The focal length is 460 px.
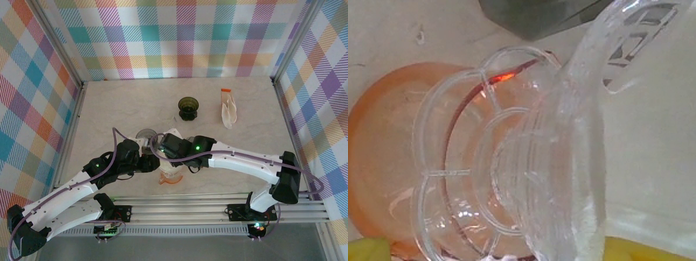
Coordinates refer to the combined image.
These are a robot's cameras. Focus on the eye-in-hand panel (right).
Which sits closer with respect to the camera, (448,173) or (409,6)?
(448,173)

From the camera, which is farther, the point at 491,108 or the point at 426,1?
the point at 426,1

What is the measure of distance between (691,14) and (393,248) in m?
0.176

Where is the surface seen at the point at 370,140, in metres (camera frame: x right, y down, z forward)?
(-0.078, 0.005, 0.232)

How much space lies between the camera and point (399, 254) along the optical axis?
0.750ft

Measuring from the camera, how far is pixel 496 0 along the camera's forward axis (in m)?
0.267

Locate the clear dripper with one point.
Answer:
[504, 193]

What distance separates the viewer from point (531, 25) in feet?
0.900

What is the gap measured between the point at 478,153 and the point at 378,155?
0.295 ft

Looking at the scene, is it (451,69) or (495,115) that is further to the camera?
(451,69)

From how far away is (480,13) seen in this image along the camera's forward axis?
0.280 meters

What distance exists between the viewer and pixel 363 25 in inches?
9.19

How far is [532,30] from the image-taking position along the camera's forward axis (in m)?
0.282

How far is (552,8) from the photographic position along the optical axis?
0.249m

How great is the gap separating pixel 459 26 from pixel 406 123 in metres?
0.069

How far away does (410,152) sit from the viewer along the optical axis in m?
0.248

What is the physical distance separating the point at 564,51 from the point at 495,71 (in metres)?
0.159

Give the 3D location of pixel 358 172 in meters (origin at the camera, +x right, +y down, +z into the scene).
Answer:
(-0.082, 0.021, 0.228)
